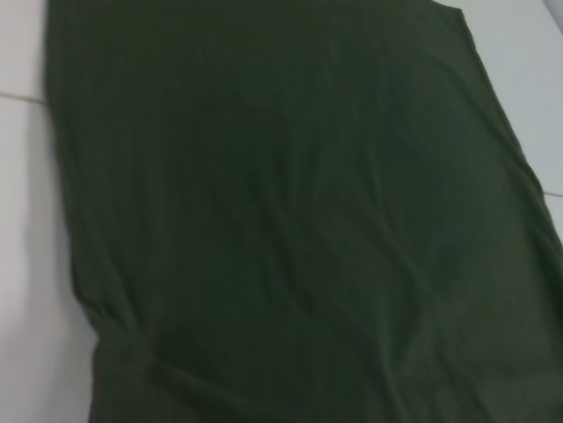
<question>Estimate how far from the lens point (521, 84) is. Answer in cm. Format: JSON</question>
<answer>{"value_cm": 70.7}</answer>
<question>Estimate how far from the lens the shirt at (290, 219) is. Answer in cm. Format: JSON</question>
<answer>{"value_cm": 36.4}</answer>
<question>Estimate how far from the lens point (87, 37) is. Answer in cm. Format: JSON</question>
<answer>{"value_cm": 34.6}</answer>
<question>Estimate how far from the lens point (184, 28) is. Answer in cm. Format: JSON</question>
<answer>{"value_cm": 40.0}</answer>
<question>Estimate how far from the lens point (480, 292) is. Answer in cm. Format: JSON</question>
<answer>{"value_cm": 43.8}</answer>
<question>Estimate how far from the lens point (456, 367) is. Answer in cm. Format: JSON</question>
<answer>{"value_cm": 38.1}</answer>
